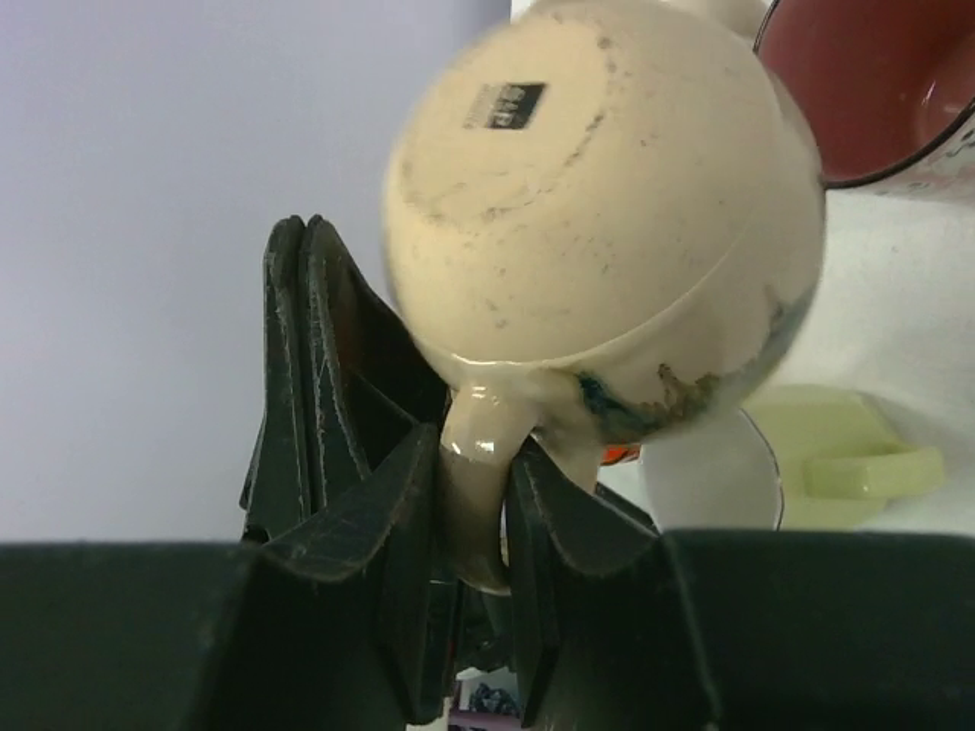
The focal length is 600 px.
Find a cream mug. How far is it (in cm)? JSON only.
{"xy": [604, 201], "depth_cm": 10.9}
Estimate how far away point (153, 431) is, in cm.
56.6
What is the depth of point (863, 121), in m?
0.25
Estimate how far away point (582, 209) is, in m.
0.11
